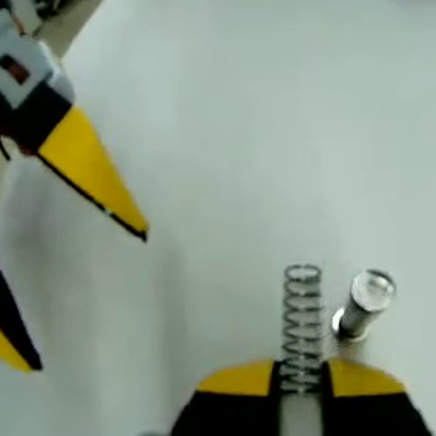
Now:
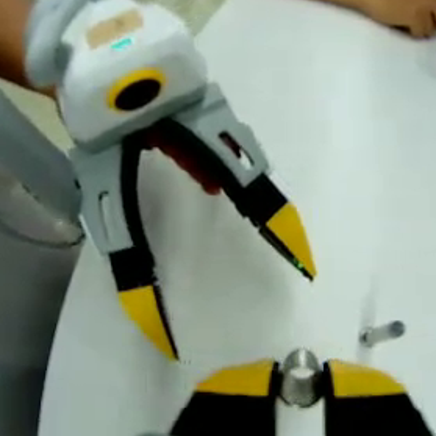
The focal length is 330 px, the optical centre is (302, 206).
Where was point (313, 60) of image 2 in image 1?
[188, 14]
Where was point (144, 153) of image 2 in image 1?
[14, 177]
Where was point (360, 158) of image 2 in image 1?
[259, 79]
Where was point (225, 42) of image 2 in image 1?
[94, 39]
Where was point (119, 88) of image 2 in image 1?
moved
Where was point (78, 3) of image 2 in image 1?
moved
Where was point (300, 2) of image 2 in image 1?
out of view
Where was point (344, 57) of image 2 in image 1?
out of view
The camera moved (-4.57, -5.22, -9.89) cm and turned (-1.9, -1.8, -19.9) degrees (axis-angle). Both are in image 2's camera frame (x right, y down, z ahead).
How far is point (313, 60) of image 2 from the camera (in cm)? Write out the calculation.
Same point in image 1: (188, 14)
Lens distortion: too large to triangulate
Depth by eye ≈ 37.3 cm
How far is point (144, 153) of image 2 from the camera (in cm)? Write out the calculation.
Same point in image 1: (14, 177)
Lens distortion: too large to triangulate
Depth by eye ≈ 28.6 cm
